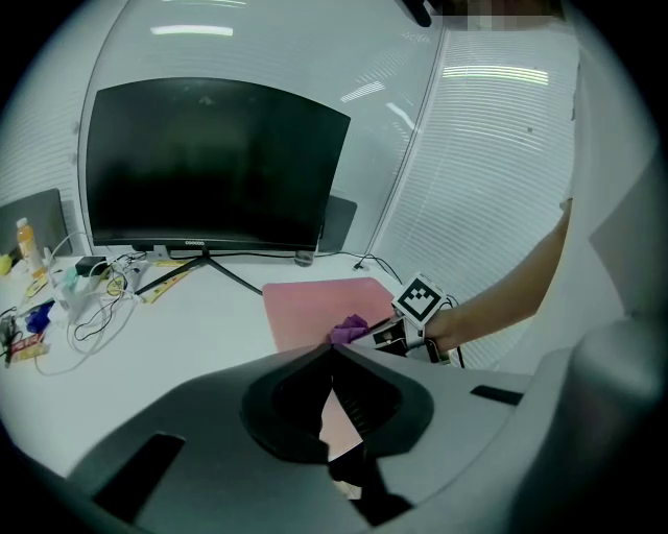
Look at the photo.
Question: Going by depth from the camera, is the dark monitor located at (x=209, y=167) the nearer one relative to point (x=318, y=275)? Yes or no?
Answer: yes

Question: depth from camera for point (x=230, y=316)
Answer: 298 mm

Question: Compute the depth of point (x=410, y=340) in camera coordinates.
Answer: 224 mm

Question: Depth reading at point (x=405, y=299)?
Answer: 239 mm

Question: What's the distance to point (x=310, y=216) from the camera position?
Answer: 393 mm

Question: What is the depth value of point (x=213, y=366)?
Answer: 202 mm

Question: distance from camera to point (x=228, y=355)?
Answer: 230 mm

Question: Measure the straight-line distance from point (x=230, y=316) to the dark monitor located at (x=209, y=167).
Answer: 314 mm

